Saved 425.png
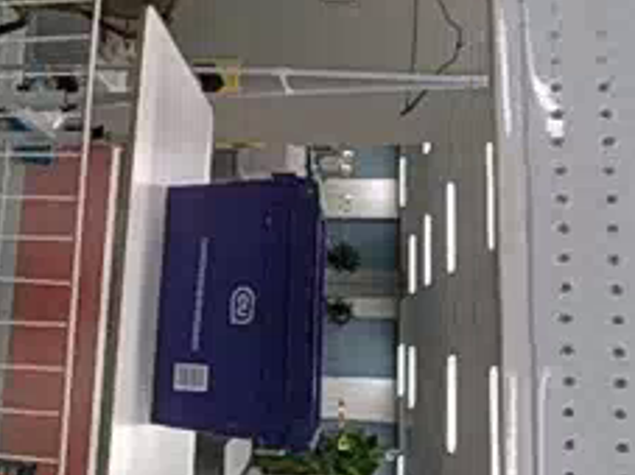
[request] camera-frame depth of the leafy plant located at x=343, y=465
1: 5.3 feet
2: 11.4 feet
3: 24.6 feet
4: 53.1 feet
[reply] 3
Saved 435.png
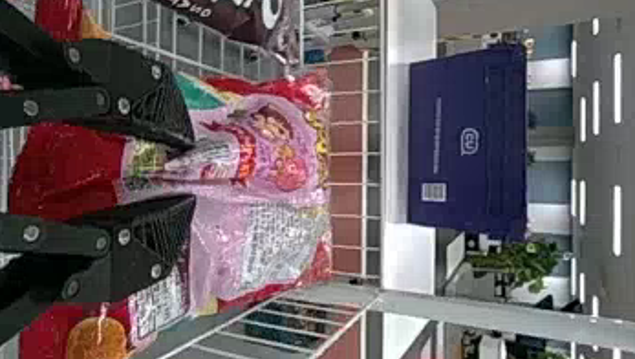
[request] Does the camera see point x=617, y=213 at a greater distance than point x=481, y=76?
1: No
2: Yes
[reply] 2
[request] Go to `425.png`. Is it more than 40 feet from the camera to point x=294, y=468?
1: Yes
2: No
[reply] 2
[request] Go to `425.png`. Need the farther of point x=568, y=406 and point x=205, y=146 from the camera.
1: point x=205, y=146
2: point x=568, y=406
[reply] 1
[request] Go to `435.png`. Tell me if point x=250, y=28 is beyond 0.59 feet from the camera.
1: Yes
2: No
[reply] 1
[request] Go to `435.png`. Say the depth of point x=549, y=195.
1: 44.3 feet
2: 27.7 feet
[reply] 2
